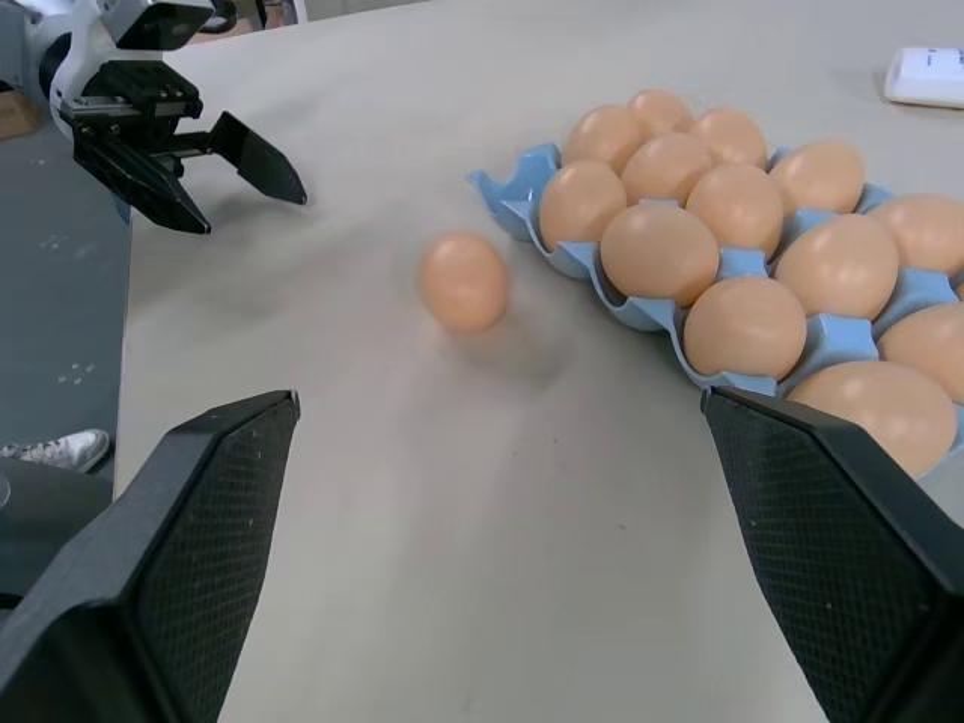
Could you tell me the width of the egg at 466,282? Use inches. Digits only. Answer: 1.5
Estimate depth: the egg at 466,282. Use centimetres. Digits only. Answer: 25.4
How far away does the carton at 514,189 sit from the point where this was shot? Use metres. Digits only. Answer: 0.320
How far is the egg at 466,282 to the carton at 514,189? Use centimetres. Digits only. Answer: 9.3
